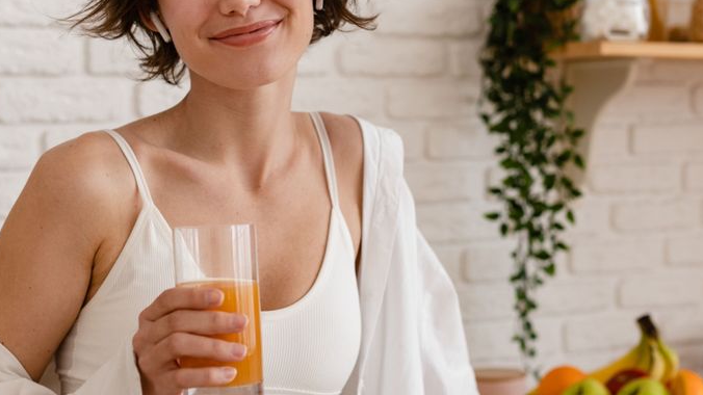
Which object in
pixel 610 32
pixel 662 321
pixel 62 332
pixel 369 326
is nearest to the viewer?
pixel 62 332

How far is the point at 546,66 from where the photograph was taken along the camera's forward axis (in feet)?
6.88

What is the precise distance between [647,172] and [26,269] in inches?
58.2

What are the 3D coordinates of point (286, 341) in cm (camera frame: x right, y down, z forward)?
(-7, 16, 133)

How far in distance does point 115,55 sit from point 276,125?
1.97ft

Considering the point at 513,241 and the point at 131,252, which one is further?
the point at 513,241

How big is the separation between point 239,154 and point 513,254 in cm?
93

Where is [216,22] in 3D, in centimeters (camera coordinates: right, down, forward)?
(-14, -18, 125)

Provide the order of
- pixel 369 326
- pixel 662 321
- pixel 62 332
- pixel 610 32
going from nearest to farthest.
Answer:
1. pixel 62 332
2. pixel 369 326
3. pixel 610 32
4. pixel 662 321

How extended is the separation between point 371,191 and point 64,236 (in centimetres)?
43

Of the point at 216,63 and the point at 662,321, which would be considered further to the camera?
the point at 662,321

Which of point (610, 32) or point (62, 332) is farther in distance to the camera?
point (610, 32)

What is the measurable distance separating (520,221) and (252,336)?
1176 mm

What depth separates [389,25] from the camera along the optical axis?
212cm

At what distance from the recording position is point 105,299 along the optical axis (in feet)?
4.13

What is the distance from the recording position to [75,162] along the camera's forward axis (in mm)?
1246

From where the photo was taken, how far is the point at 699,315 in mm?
2452

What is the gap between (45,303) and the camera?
4.03ft

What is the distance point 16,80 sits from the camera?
1878 millimetres

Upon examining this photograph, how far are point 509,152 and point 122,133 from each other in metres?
0.98

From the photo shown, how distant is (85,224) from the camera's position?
1237mm

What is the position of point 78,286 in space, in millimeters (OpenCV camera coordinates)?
(-281, 91, 1246)

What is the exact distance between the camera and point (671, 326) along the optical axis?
2.43 m
